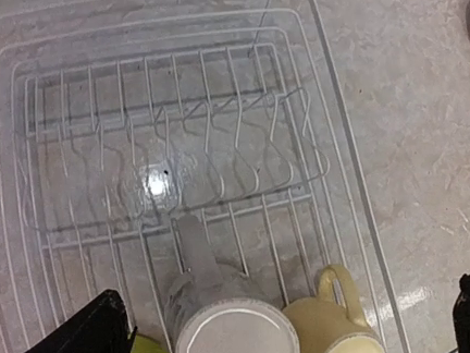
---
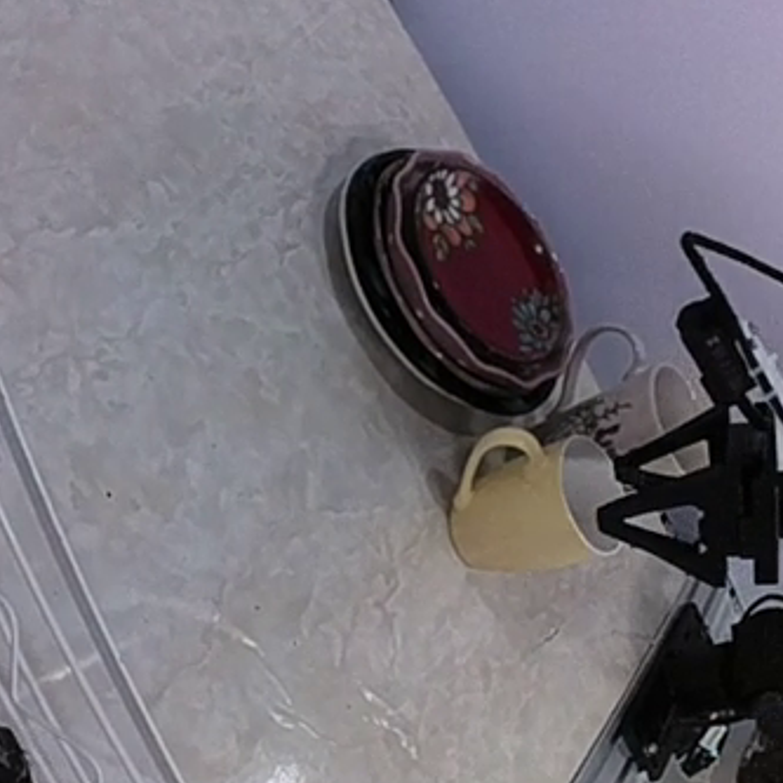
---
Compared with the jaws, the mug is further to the right in the image.
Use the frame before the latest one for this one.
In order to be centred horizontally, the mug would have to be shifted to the left.
